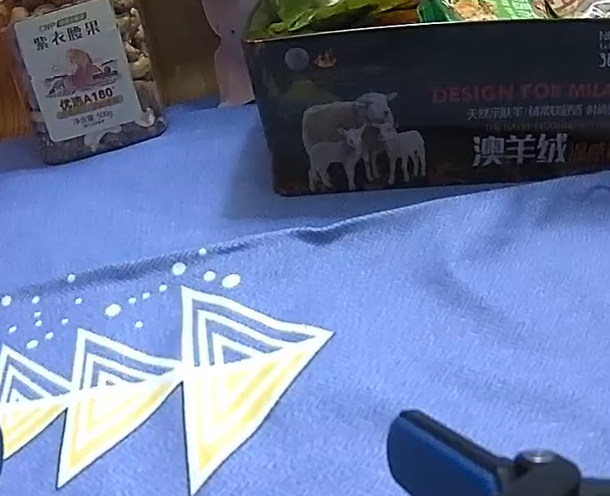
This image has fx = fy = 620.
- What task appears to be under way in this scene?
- No specific task is evident, as the visible gripper is not holding anything.
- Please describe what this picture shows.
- The picture shows a blue cloth with white and yellow triangle patterns, on which stand a clear container of nuts and a dark box decorated with sheep and filled with packaged items, with part of a gripper visible at the lower right.
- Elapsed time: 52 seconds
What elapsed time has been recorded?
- 52 seconds.
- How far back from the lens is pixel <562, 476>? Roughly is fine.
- 9 centimetres, roughly.
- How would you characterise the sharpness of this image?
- Somewhat soft and slightly blurry.
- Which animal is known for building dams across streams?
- The beaver.
